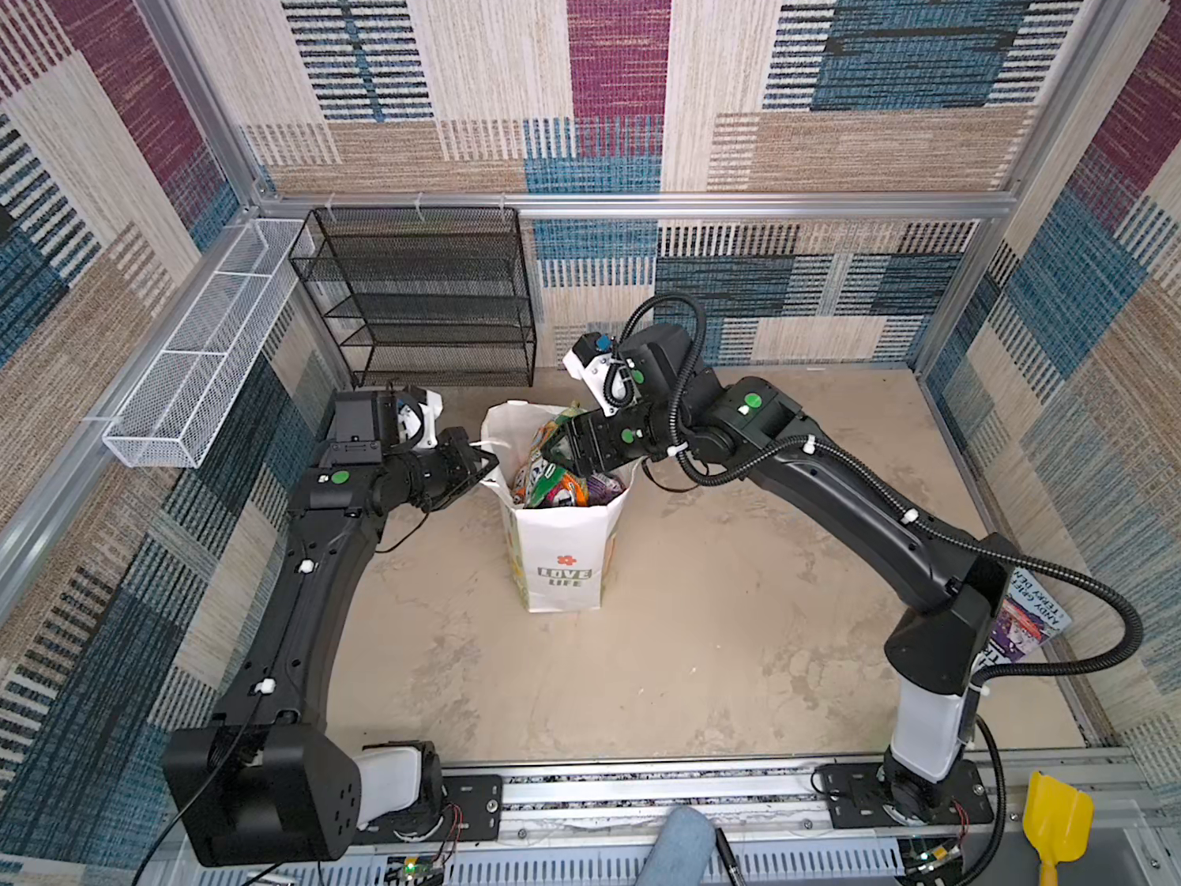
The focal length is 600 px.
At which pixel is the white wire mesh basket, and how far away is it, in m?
(173, 417), 0.713 m
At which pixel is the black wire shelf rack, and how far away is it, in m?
(411, 296), 1.129 m
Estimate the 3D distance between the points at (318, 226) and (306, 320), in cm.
22.6
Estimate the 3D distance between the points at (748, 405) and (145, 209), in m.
0.767
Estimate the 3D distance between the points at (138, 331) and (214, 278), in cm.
13.4
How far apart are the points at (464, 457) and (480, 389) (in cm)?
55.3
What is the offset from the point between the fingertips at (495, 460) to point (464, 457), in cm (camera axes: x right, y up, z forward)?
-1.5, 0.9, -10.2
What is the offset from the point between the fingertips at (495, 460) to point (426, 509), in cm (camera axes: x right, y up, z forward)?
-7.1, -5.6, -6.6
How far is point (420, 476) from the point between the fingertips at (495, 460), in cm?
14.5
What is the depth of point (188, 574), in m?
0.796
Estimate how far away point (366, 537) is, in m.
0.529
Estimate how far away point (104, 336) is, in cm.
67.4
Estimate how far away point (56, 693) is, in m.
0.605
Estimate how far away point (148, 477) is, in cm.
73.2
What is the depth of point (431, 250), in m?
1.051
